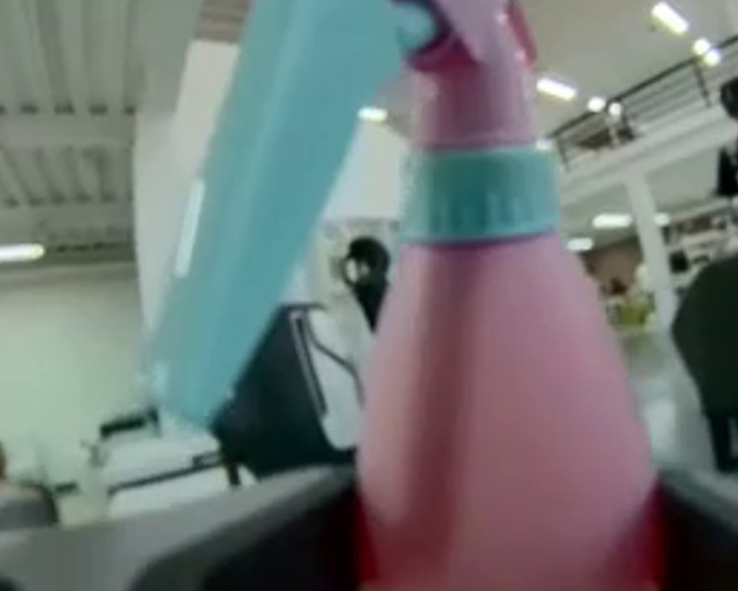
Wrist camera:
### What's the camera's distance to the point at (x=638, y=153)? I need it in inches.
198.2 in

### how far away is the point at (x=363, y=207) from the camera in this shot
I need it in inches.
159.4 in

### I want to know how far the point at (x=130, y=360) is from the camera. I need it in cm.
523.7 cm

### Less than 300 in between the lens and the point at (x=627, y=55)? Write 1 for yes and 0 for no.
1

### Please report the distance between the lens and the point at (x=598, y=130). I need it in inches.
231.0 in

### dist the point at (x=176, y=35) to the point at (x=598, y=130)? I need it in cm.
621.7 cm

